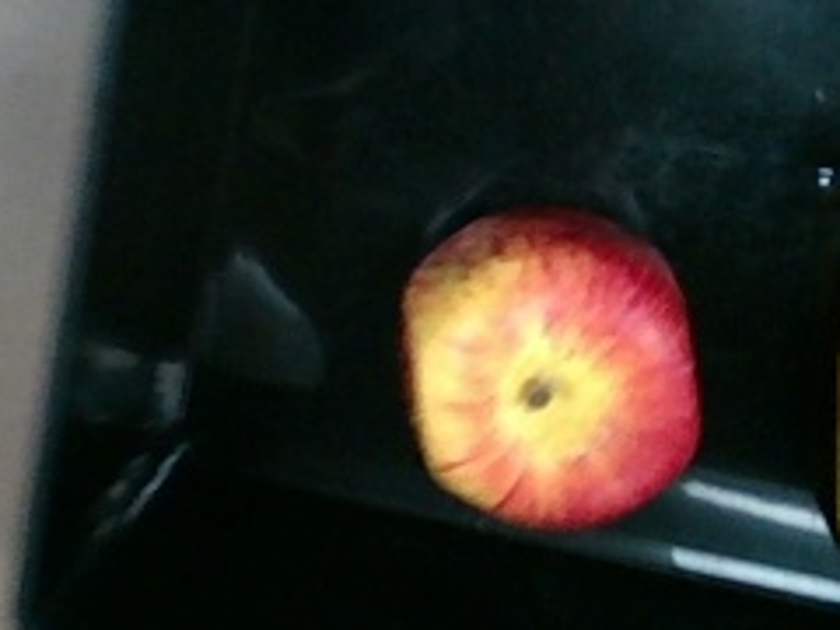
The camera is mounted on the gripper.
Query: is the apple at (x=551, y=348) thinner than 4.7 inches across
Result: yep
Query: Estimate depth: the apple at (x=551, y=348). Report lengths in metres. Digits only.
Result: 0.289
